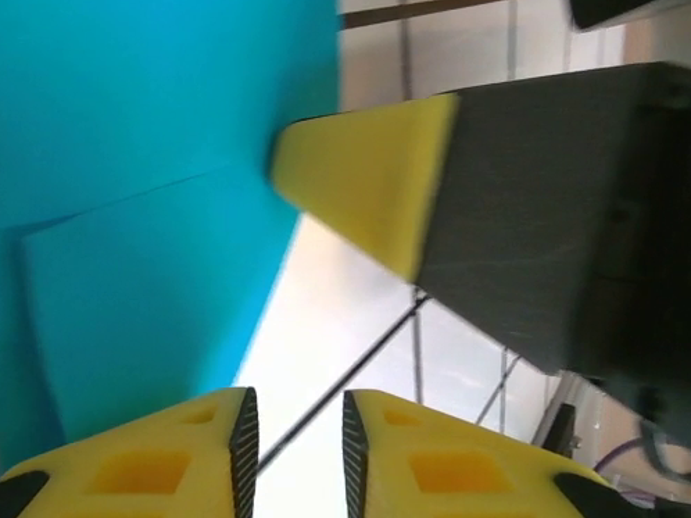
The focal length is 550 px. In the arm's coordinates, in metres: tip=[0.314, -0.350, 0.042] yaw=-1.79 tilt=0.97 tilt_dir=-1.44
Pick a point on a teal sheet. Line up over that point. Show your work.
Teal sheet: at (124, 32)
Where the gripper would land: (190, 369)
Gap right in the image ≈ -0.011 m
Gap up in the image ≈ 0.063 m
Image right, in the arm's axes = (cos(yaw), sin(yaw)) = (cos(-1.79), sin(-1.79)) = (-0.217, -0.976)
Image up, in the arm's axes = (-sin(yaw), cos(yaw)) = (0.976, -0.217)
Move = gap right × image right + gap up × image up = -0.011 × (-0.217, -0.976) + 0.063 × (0.976, -0.217) = (0.064, -0.003) m
Goal = tip + move = (0.314, -0.350) + (0.064, -0.003) = (0.378, -0.353) m
Distance to move = √(0.064² + (-0.003)²) = 0.064 m
Lined up already (within 0.02 m)? 0.064 ≥ 0.02, so no
